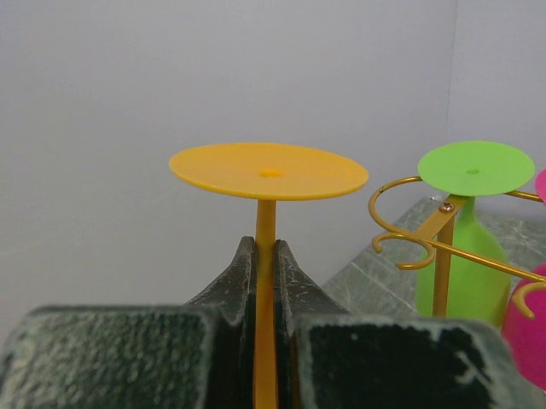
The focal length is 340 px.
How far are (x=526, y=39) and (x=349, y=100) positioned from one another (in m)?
0.39

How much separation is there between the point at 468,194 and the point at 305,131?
31.0 centimetres

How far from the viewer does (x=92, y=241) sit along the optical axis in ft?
1.10

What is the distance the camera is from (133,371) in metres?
0.03

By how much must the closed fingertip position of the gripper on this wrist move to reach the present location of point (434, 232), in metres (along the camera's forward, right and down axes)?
(0.056, 0.099, -0.003)

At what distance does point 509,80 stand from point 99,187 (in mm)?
773

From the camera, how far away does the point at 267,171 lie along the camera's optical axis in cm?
13.4

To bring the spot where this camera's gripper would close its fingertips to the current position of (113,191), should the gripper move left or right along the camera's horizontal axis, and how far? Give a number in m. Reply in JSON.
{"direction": "left", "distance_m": 0.162}

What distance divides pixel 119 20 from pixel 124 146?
0.11 m

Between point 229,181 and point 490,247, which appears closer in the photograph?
point 229,181

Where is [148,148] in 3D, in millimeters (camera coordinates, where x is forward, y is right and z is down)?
(350, -129, -61)

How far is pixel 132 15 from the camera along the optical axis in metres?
0.31

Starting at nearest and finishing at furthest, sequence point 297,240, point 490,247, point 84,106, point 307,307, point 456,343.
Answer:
point 456,343, point 307,307, point 490,247, point 84,106, point 297,240

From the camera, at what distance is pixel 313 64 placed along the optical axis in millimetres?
476

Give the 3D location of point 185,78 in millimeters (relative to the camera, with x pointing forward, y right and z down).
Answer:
(357, -93, -138)

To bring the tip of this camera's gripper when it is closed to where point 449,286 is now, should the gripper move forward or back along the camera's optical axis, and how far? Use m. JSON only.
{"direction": "forward", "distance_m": 0.132}

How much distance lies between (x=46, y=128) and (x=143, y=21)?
133 mm

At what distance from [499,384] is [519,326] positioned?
0.977 feet

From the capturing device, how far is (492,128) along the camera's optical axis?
0.73 m

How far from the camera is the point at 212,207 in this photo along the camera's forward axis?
1.399 feet

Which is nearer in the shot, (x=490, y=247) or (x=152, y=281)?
(x=490, y=247)

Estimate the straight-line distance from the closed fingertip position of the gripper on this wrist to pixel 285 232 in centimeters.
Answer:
38.7

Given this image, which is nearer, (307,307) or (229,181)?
(307,307)

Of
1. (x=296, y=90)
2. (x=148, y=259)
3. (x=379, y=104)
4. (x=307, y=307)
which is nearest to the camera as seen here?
(x=307, y=307)

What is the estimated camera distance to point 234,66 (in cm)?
39.2

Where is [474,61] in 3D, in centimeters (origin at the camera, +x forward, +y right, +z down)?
(70.0, 43.0, -30.8)

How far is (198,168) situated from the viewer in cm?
12.5
